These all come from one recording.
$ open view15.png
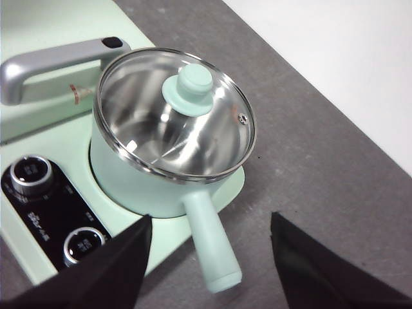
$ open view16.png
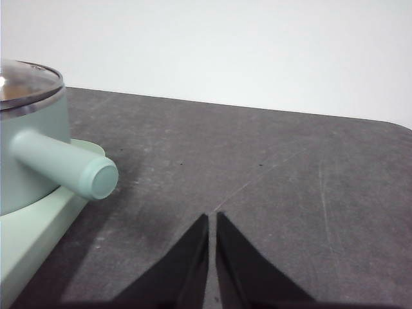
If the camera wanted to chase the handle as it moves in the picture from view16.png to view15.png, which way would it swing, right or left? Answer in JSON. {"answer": "right"}
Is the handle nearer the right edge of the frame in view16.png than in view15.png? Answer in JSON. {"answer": "no"}
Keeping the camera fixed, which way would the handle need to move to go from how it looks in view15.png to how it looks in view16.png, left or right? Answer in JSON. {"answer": "left"}
